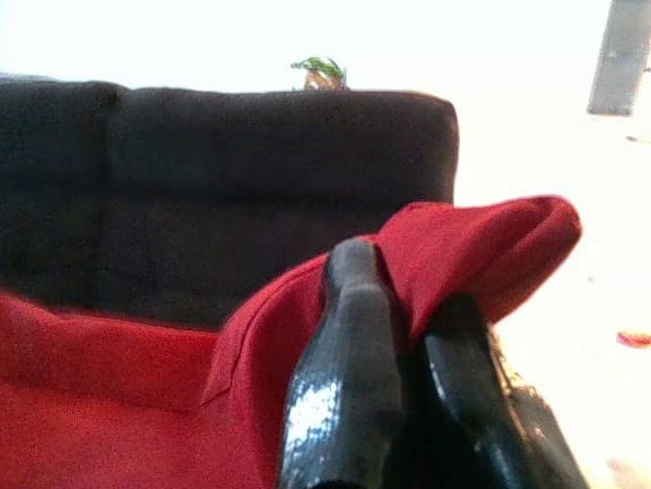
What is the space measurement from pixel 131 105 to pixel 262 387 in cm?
87.4

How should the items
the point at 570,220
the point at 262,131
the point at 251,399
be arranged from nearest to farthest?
the point at 570,220 < the point at 251,399 < the point at 262,131

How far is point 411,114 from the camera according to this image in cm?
80.4

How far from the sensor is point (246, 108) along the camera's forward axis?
2.689 ft

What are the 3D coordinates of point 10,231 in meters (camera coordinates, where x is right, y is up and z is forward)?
(-0.588, 0.024, 0.854)

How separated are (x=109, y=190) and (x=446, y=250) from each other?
0.90 metres

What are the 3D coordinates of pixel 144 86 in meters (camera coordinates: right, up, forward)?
(-0.344, 0.299, 0.869)

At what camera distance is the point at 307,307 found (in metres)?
0.10

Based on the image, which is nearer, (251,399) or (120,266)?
(251,399)

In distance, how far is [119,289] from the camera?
839 millimetres

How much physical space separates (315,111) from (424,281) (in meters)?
0.78

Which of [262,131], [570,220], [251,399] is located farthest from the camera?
[262,131]

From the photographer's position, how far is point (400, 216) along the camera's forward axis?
96mm

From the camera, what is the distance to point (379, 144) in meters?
0.81

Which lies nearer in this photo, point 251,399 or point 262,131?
point 251,399

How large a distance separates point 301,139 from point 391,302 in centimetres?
77.4

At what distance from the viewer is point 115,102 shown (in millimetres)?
852

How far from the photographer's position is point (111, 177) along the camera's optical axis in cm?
85.4

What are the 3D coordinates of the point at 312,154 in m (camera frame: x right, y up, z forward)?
(-0.023, 0.159, 0.814)

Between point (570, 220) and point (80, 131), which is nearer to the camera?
point (570, 220)

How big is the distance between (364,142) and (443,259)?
76.5 centimetres

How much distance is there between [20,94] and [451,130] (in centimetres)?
79.2

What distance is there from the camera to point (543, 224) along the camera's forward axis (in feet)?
0.21
